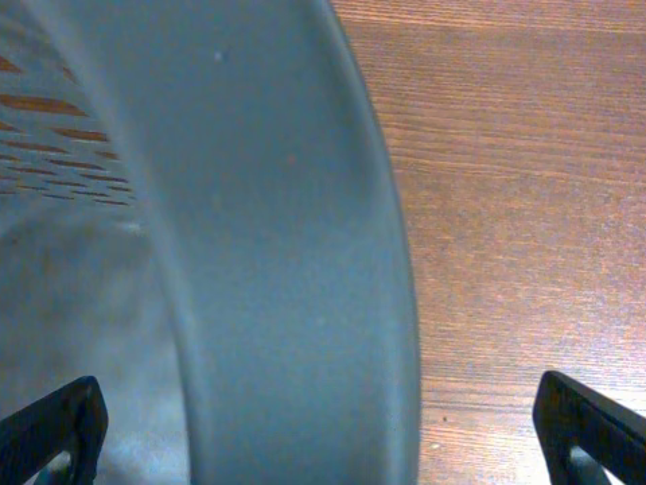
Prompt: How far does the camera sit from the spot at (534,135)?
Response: 30.5 cm

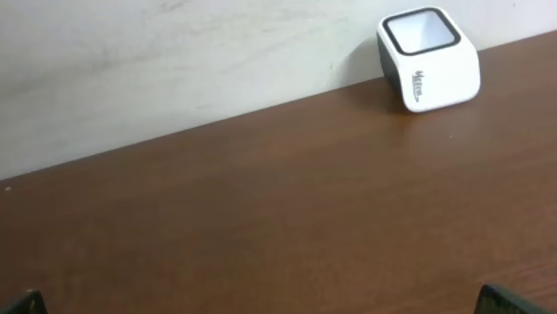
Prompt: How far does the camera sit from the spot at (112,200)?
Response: 51.1 cm

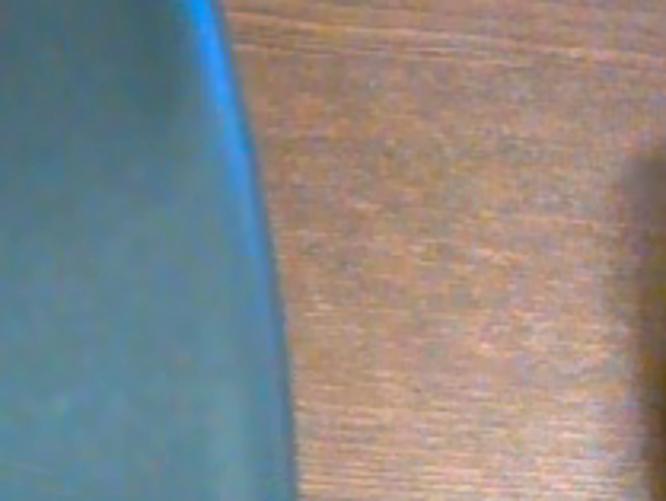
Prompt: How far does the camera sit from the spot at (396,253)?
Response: 32.1 cm

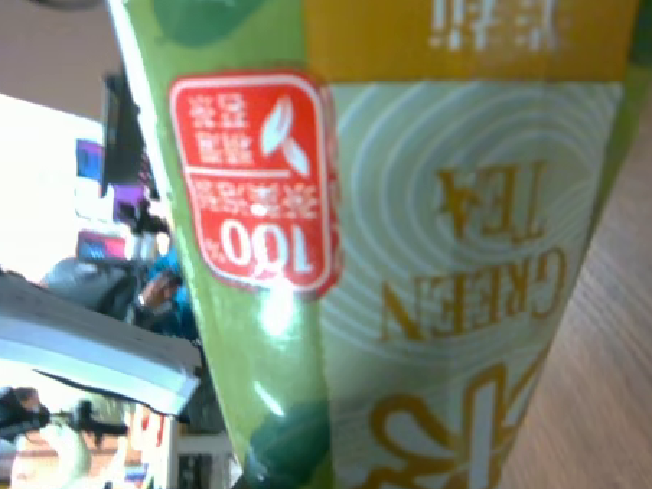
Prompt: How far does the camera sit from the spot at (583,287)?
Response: 26.8 cm

